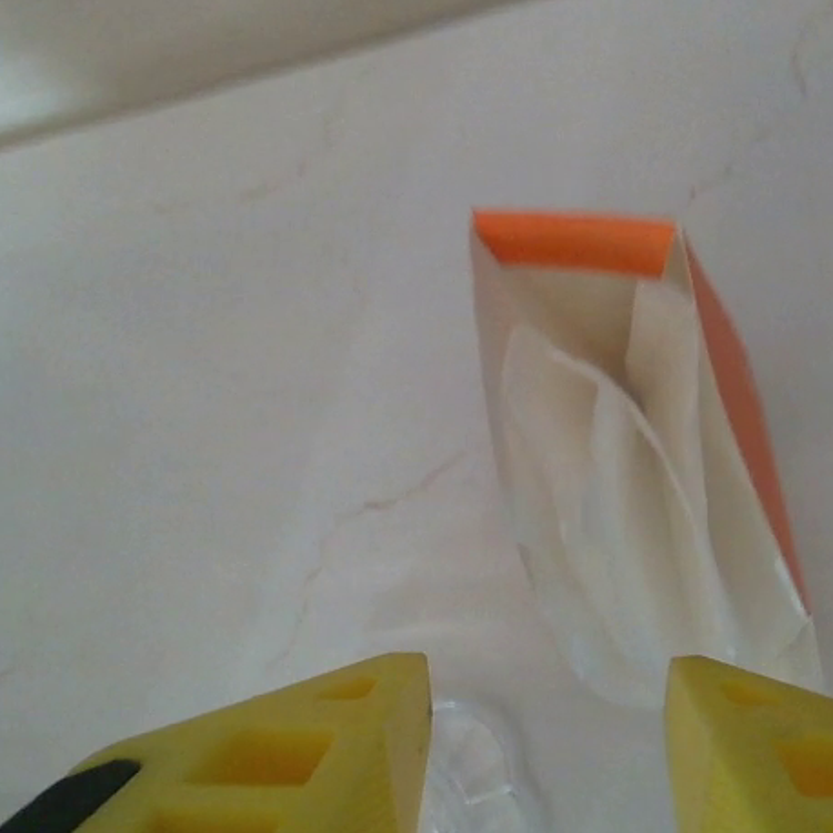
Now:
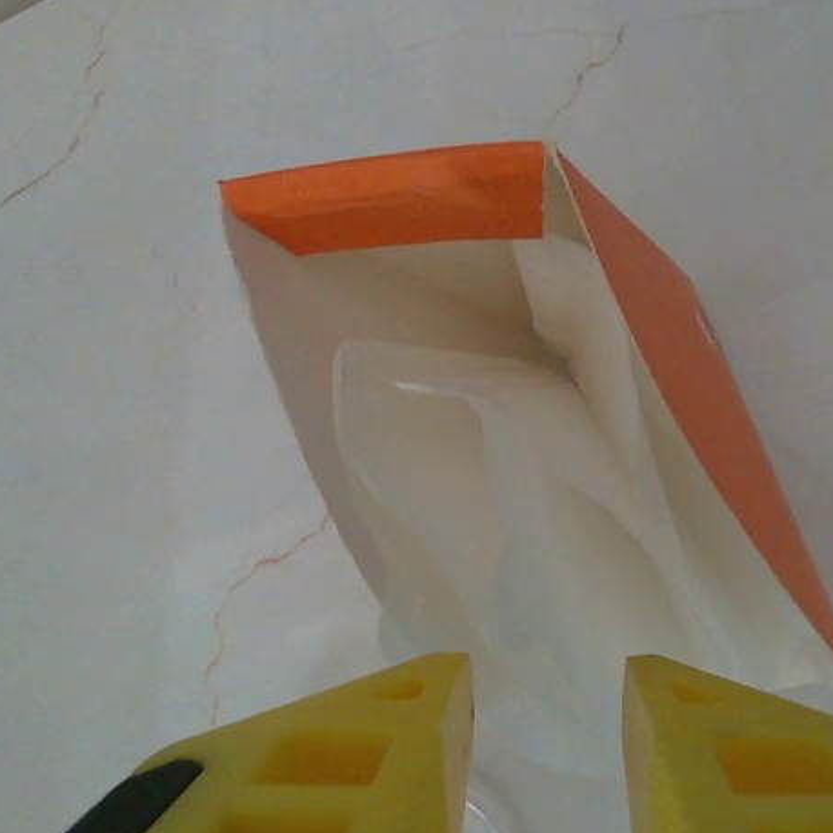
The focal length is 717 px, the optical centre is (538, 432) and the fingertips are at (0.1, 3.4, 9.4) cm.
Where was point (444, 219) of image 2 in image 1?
[601, 257]
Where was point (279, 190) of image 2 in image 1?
[508, 220]
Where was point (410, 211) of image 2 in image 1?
[577, 251]
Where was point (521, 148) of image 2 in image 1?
[662, 221]
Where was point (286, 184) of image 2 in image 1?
[514, 217]
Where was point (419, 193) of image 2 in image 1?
[592, 238]
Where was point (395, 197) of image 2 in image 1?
[572, 241]
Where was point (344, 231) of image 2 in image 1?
[533, 256]
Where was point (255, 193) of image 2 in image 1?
[493, 220]
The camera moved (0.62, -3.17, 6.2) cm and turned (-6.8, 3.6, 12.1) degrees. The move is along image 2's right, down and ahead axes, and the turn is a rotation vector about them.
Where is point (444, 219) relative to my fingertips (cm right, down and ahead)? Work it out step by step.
Same point in image 1: (601, 257)
Lens distortion: small
Without the rotation = (601, 257) rotated by (6.8, -3.6, -12.1) degrees = (509, 160)
Shift in x = 509 - 444 = 65 px
Pixels from centre = 509 - 538 = -29 px
Depth = (focal length · move right - pixels from centre · move ahead) / shift = (717 · 0.62 - (-29) · 6.2) / 65 = (444.54 - (-179.8)) / 65 = 624.34 / 65 = 9.6 cm
Right of the camera = (x - centre x) · depth / focal length = (444 - 538) · 9.6 / 717 = -1.3 cm
Down from the camera = (y - centre y) · depth / focal length = (219 - 432) · 9.6 / 717 = -2.9 cm
From the fingertips = (right, down, depth) - fingertips = (-1.3, -2.9, 9.6) - (0.1, 3.4, 9.4) = (-1.4, -6.3, 0.2) cm
Between the fingers? no
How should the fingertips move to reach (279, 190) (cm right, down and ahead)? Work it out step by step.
Same point in image 1: (508, 220)
Lens distortion: small
Without the rotation = (508, 220) rotated by (6.8, -3.6, -12.1) degrees = (405, 139)
Shift in x = 405 - 279 = 126 px
Pixels from centre = 405 - 538 = -133 px
Depth = (focal length · move right - pixels from centre · move ahead) / shift = (717 · 0.62 - (-133) · 6.2) / 126 = (444.54 - (-824.6)) / 126 = 1269.14 / 126 = 10.1 cm
Right of the camera = (x - centre x) · depth / focal length = (279 - 538) · 10.1 / 717 = -3.6 cm
Down from the camera = (y - centre y) · depth / focal length = (190 - 432) · 10.1 / 717 = -3.4 cm
From the fingertips = (right, down, depth) - fingertips = (-3.6, -3.4, 10.1) - (0.1, 3.4, 9.4) = (-3.7, -6.8, 0.7) cm
Between the fingers? no
